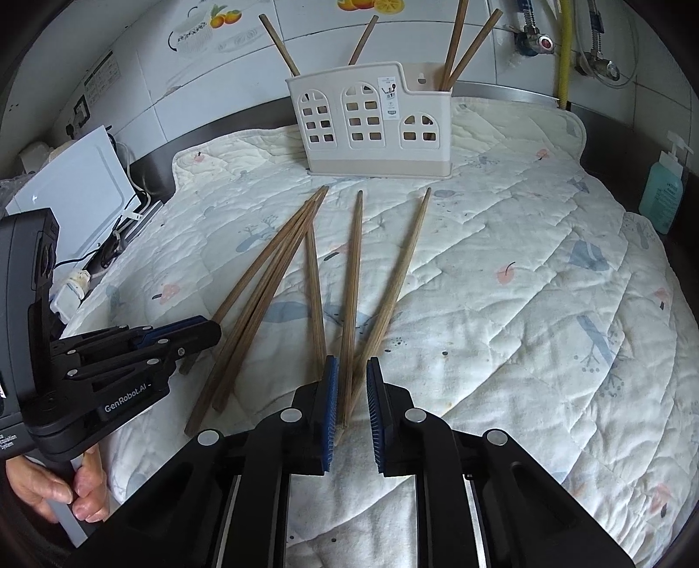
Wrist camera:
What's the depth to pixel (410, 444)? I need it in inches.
2.7in.

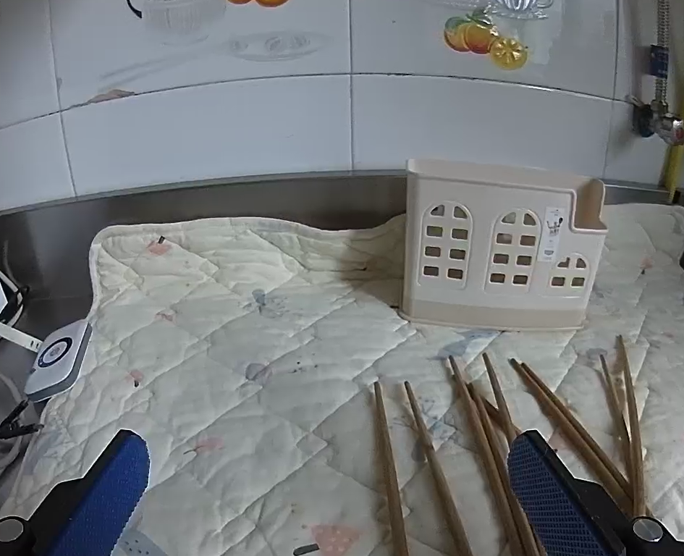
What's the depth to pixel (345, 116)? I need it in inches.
17.9in.

